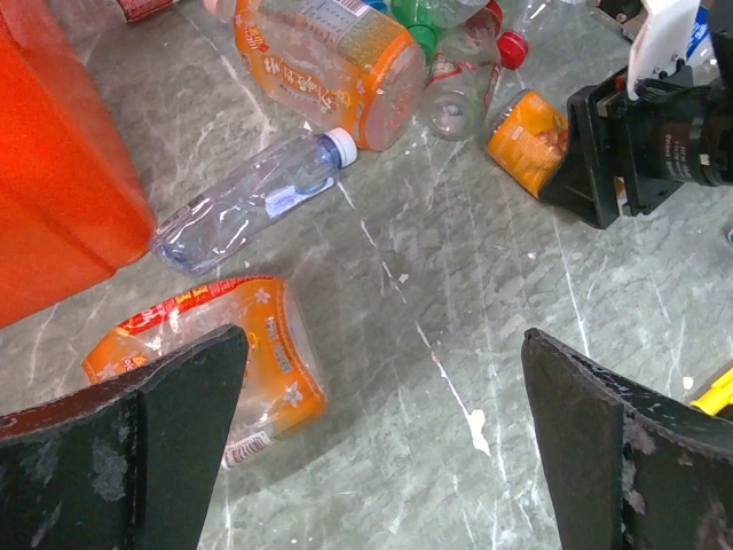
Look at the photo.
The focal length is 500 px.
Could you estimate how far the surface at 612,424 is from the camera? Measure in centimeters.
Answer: The camera is 8.2 cm from the surface at 612,424.
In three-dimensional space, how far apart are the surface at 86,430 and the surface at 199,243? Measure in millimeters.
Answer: I'd say 320 mm.
